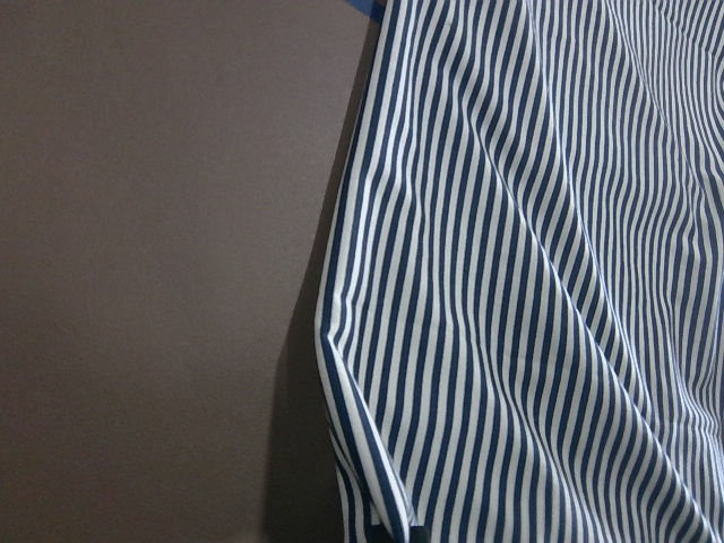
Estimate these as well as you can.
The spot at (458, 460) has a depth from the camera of 7.4 in.
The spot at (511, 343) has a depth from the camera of 8.4 in.
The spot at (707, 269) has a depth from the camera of 11.2 in.
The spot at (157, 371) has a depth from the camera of 6.1 in.
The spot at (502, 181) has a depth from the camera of 9.1 in.
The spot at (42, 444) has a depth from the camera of 5.4 in.
